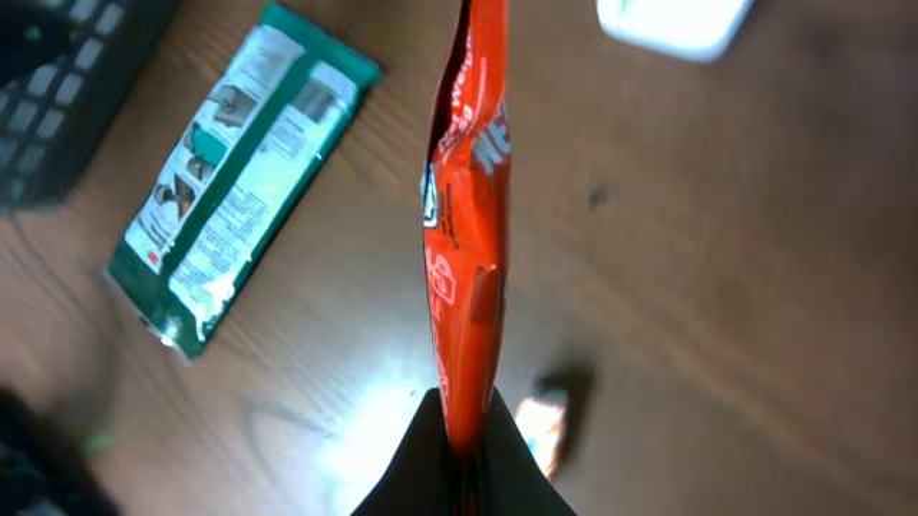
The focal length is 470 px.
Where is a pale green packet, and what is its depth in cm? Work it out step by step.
Pixel: (278, 108)
Edge pixels: (142, 319), (326, 35)
Span in the image = sqrt((326 - 142)**2 + (319 - 35)**2) = 338 px
Physical span ~ 30.4 cm
Distance = focal length * physical span / span in the image = 470 * 30.4 / 338 = 42.3 cm
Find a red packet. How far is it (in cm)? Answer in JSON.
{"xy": [466, 174], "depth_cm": 6.5}
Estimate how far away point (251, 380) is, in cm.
39.7
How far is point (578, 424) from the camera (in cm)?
32.6
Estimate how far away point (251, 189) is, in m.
0.392
